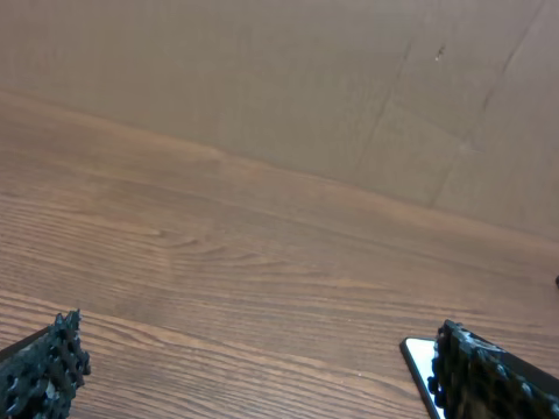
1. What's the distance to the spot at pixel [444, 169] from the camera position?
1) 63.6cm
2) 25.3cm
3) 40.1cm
1)
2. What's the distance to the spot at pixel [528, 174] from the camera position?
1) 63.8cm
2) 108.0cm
1)
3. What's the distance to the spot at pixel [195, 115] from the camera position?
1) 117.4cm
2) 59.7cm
2)
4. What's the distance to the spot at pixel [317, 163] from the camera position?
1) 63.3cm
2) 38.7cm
1)
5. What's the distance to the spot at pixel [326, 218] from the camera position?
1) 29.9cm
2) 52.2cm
2)
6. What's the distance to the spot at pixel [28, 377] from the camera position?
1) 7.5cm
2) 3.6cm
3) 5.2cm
1)
